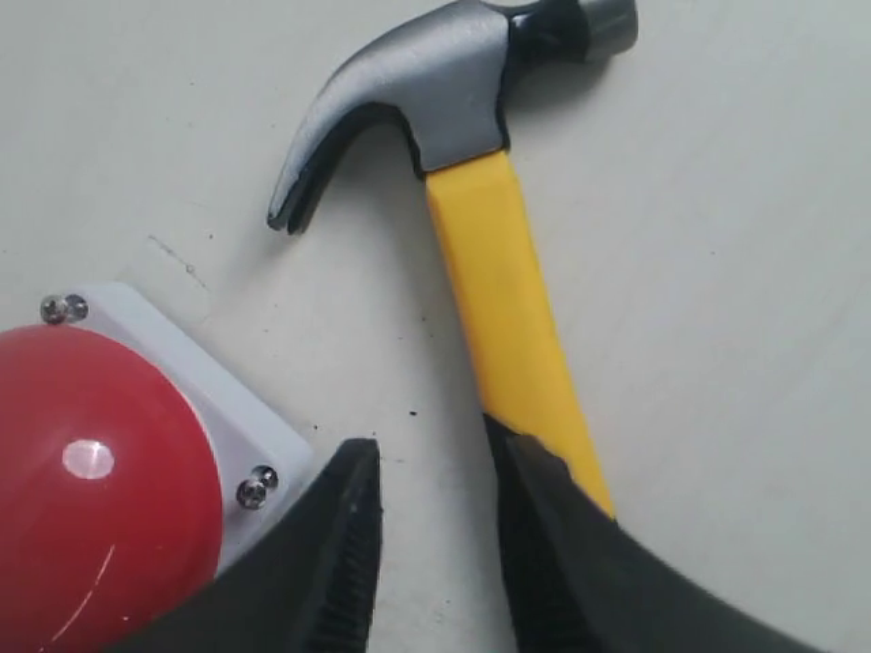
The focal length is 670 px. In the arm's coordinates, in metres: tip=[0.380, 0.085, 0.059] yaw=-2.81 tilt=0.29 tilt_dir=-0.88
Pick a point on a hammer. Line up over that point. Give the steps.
Hammer: pixel (437, 75)
Spot straight below the gripper: (462, 393)
Offset right in the picture ≈ -0.007 m
Offset up in the picture ≈ 0.086 m
Picture right, in the arm's axes = (cos(yaw), sin(yaw)) = (cos(-2.81), sin(-2.81)) = (-0.946, -0.326)
Picture up, in the arm's axes = (-sin(yaw), cos(yaw)) = (0.326, -0.946)
Move = offset right × picture right + offset up × picture up = -0.007 × (-0.946, -0.326) + 0.086 × (0.326, -0.946) = (0.035, -0.079) m
Target = tip + move = (0.380, 0.085) + (0.035, -0.079) = (0.415, 0.006) m
Length of the move = √(0.035² + (-0.079)²) = 0.086 m
Lined up before the move (within 0.02 m)? 0.086 ≥ 0.02, so no
